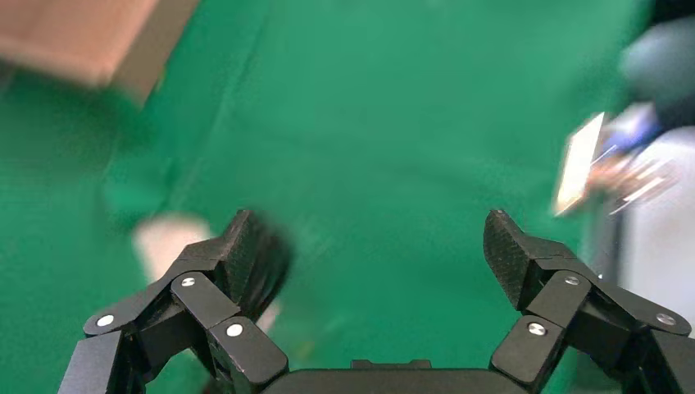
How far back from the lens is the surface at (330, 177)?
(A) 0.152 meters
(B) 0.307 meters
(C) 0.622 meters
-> B
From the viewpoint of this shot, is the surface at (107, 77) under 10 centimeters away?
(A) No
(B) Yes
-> A
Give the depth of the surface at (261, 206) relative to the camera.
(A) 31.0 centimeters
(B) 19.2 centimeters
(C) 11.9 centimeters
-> A
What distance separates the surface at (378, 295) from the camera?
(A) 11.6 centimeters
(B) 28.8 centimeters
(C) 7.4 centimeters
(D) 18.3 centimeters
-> B
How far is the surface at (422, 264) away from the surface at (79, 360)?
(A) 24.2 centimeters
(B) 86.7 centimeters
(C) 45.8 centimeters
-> A
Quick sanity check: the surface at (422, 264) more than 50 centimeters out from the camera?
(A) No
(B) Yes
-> A
